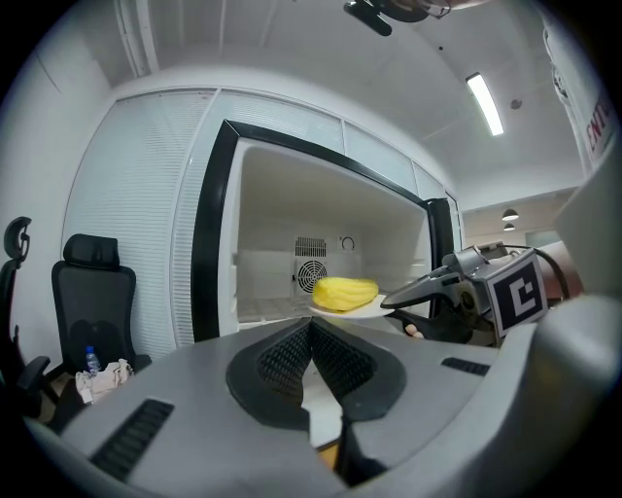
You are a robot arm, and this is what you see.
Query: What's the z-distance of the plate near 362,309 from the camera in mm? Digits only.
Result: 183
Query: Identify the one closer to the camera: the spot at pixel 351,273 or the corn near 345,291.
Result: corn near 345,291
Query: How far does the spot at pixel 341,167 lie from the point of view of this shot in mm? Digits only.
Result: 164
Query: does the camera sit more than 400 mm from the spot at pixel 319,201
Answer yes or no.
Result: No.
